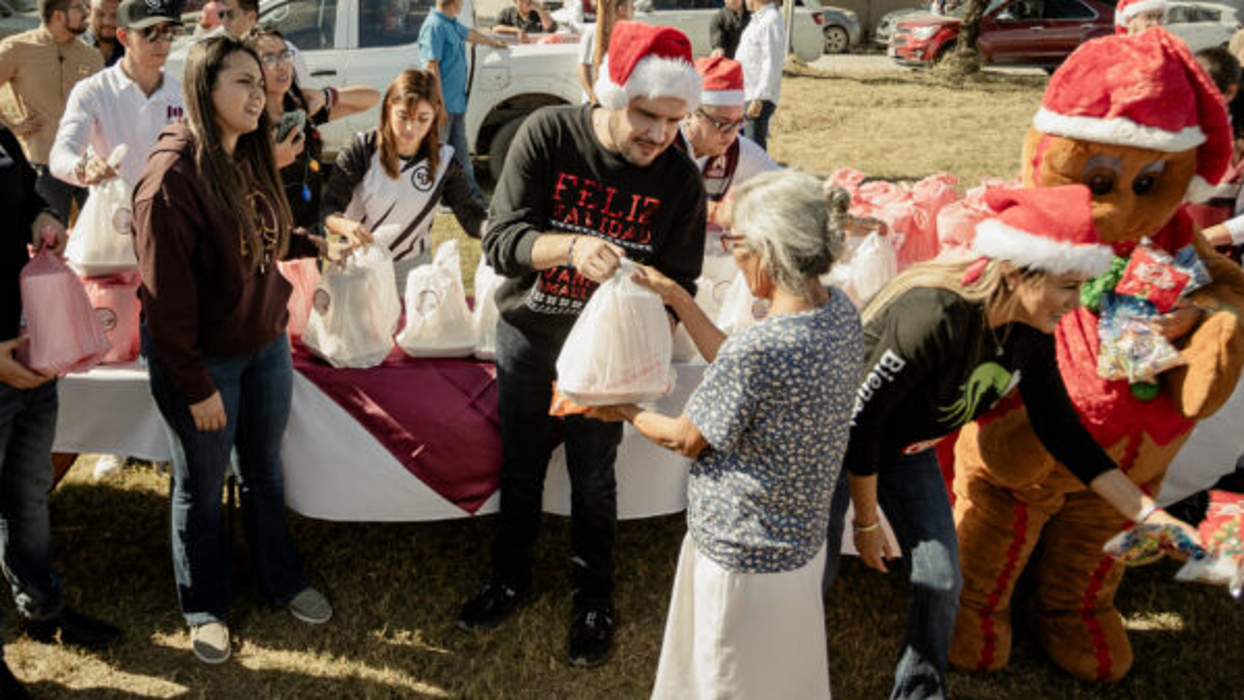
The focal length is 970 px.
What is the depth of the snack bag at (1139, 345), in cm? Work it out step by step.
Opposite edges: (1134, 295), (1134, 386)
Real span ~ 25.5 cm
Span in the image = 386 - 295 = 91 px
Depth = focal length * real span / span in the image = 970 * 25.5 / 91 = 271.8 cm
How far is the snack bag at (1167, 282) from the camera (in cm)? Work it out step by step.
Opposite edges: (1119, 280), (1210, 280)
Real span ~ 25.2 cm
Span in the image = 1210 - 1119 = 91 px
Depth = focal length * real span / span in the image = 970 * 25.2 / 91 = 268.6 cm
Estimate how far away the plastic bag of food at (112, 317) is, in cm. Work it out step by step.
Opposite edges: (110, 276), (119, 364)
Real span ~ 32.1 cm
Span in the image = sqrt((119 - 110)**2 + (364 - 276)**2) = 88 px
Depth = focal length * real span / span in the image = 970 * 32.1 / 88 = 353.8 cm
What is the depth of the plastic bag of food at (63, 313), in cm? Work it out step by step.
Opposite edges: (56, 252), (56, 377)
Real span ~ 34.6 cm
Span in the image = 377 - 252 = 125 px
Depth = focal length * real span / span in the image = 970 * 34.6 / 125 = 268.5 cm
